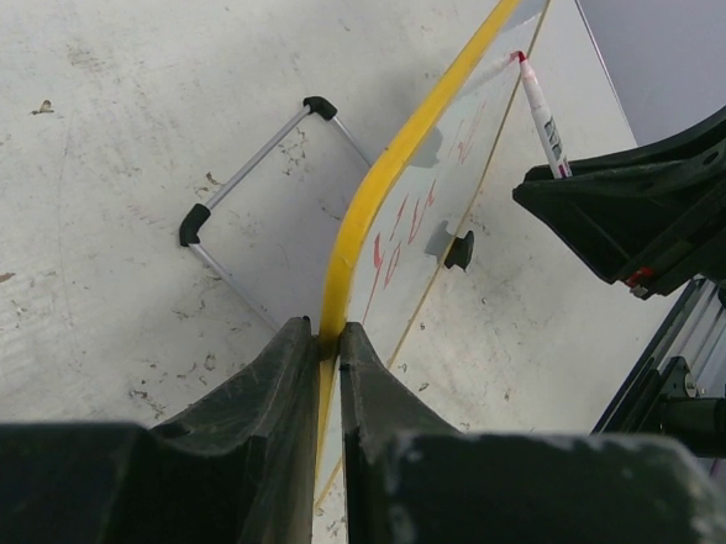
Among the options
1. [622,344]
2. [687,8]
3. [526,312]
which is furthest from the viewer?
[687,8]

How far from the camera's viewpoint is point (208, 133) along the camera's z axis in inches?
12.94

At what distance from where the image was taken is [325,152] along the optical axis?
1.261ft

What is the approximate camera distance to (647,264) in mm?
307

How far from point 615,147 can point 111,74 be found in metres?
0.594

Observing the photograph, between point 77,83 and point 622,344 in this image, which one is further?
point 622,344

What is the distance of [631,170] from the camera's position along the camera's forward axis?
299 mm

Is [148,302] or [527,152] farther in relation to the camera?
[527,152]

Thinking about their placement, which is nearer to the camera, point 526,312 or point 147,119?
point 147,119

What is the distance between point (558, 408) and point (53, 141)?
45.3 centimetres

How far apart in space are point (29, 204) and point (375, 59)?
287 mm

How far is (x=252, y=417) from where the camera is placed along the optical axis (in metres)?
0.080

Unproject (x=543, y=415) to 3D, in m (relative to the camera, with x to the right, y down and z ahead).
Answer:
(0.161, 0.128, 0.481)

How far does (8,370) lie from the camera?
0.240 m

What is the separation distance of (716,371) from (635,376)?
0.744 feet

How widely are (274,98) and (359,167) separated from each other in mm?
80

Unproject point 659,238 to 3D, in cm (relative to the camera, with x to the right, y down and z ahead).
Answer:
(15.9, -1.8, 29.0)

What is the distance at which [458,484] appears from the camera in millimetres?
32

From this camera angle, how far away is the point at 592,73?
0.670m

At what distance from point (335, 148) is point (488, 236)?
171 mm

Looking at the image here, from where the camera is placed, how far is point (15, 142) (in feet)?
0.854

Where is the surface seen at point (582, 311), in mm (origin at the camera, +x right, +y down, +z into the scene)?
(224, 41, 554)

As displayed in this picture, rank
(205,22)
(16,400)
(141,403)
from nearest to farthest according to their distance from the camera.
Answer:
(16,400) < (141,403) < (205,22)
